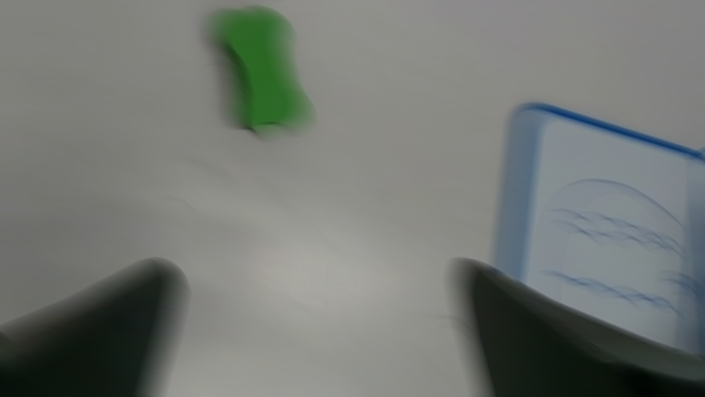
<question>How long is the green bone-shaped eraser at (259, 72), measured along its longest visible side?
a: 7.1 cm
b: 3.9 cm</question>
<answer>a: 7.1 cm</answer>
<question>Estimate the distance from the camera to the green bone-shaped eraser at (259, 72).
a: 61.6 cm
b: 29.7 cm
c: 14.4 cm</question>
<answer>b: 29.7 cm</answer>
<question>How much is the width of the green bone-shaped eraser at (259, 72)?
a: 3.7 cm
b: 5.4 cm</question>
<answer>a: 3.7 cm</answer>
